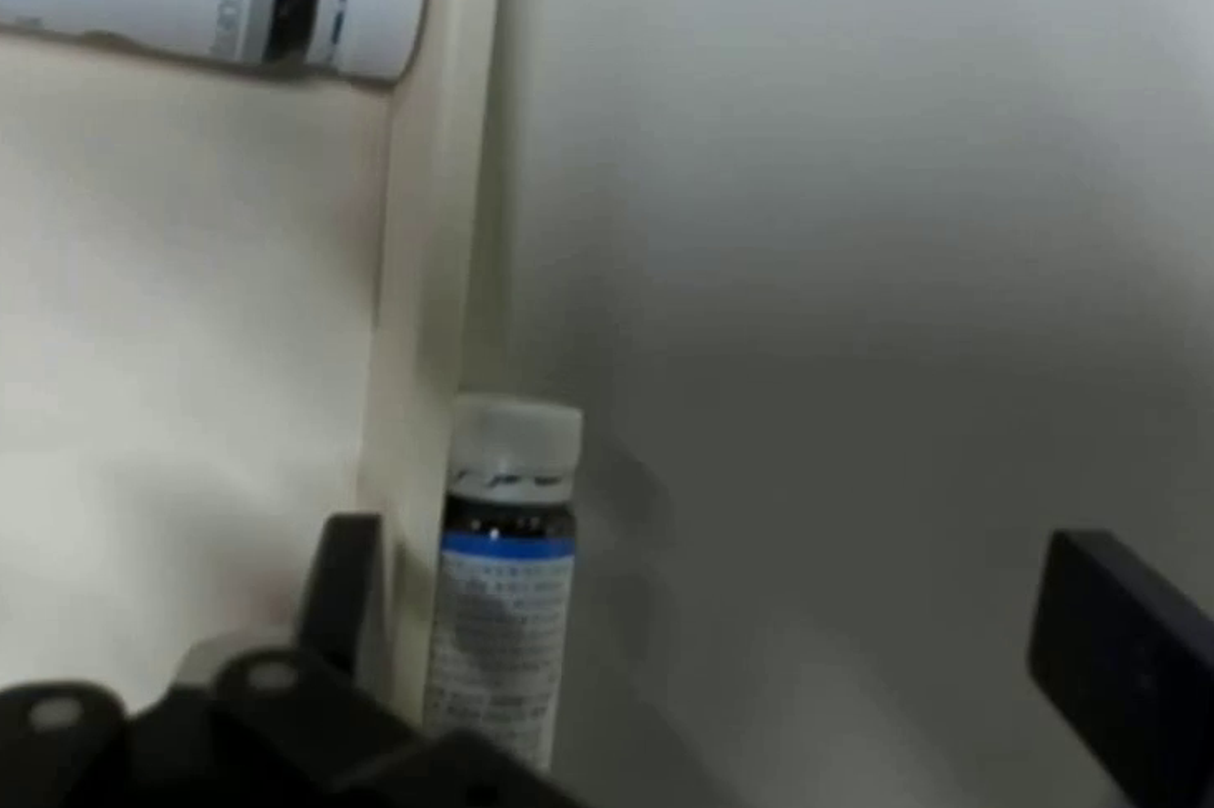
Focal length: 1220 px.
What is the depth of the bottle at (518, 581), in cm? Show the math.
True size ≈ 2.0 cm
Edges: (437, 573), (570, 587)
Apparent size = √((570 - 437)² + (587 - 573)²) = 134 px
Distance = focal length × true size / apparent size = 1220 × 2.0 / 134 = 18.2 cm
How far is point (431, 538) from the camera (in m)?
0.175
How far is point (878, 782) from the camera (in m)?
0.226
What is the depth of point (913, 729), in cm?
22.7
